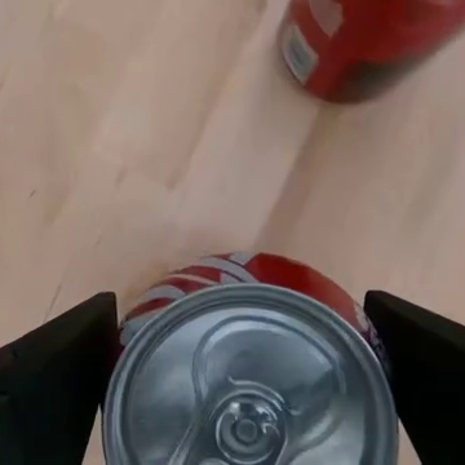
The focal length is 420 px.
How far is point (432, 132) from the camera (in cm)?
20.3
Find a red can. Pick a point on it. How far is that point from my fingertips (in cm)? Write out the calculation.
Where the fingertips would meet: pixel (245, 307), depth ~ 10.9 cm
Red can: pixel (248, 375), depth ~ 7.8 cm
Ahead = object depth - fingertip depth = 7.8 - 10.9 = -3.1 cm
Right of the fingertips ~ -0.2 cm
Down from the fingertips ~ 0.8 cm
Distance = sqrt(ahead**2 + right**2 + down**2) = sqrt((-3.1)**2 + (-0.2)**2 + 0.8**2) = 3.2 cm
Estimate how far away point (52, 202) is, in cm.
19.5
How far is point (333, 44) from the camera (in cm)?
16.3
